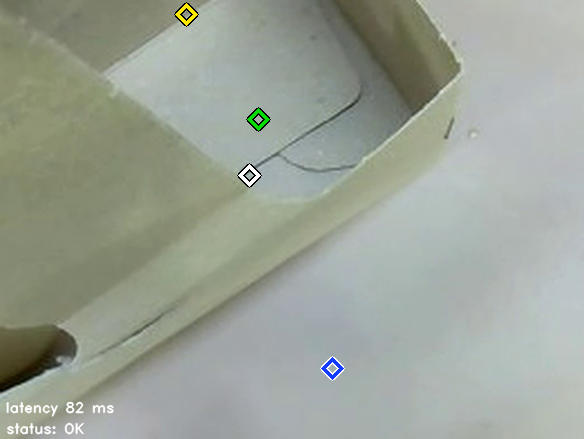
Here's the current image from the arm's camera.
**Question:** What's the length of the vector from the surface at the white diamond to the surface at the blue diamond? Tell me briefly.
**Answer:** Around 2.5 inches.

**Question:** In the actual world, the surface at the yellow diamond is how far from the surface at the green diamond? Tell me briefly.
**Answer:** roughly 1.7 inches

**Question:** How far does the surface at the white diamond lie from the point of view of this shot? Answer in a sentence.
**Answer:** It's about 9.7 inches away.

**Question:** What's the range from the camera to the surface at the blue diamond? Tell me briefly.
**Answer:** 9.3 inches from the camera.

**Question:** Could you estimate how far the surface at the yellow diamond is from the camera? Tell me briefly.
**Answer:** Looks like 10.1 inches.

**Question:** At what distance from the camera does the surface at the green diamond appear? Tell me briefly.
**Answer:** Roughly 9.8 inches from the viewpoint.

